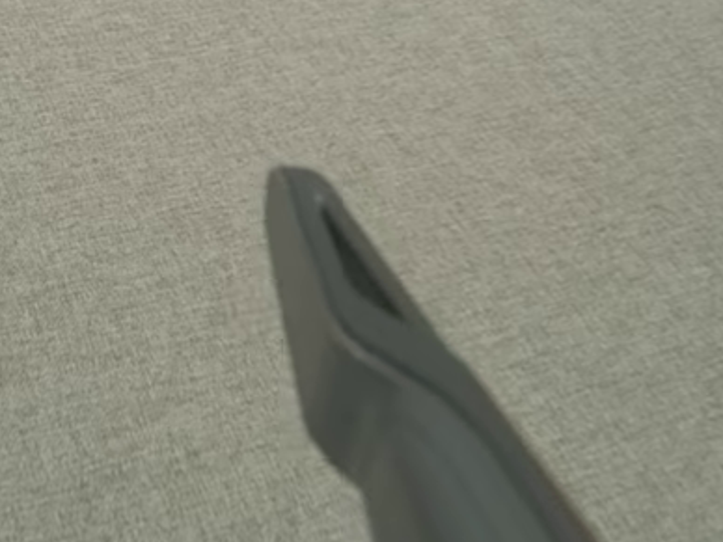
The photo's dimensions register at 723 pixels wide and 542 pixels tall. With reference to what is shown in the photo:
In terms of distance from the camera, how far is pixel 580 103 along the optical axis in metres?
0.288

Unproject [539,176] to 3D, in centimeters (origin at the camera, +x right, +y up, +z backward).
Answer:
(4.4, 2.6, -26.3)

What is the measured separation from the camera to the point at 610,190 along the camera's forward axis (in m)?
0.268

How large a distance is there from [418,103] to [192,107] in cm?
6.4

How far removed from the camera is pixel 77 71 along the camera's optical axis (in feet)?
0.778

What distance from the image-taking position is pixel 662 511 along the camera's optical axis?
0.712 ft

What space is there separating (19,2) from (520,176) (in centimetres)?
14.6

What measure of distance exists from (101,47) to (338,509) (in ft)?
0.453

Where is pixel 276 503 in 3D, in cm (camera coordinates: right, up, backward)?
(-1.6, -4.5, -18.7)

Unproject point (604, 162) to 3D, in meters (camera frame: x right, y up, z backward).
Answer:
(0.062, 0.030, -0.274)

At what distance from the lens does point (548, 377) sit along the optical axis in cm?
22.6

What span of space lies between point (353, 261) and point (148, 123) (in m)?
0.155

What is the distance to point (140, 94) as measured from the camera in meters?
0.240

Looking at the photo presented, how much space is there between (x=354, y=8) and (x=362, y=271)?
215 millimetres

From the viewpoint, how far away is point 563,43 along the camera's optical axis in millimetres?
306

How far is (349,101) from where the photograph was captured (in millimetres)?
261

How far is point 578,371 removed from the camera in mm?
230
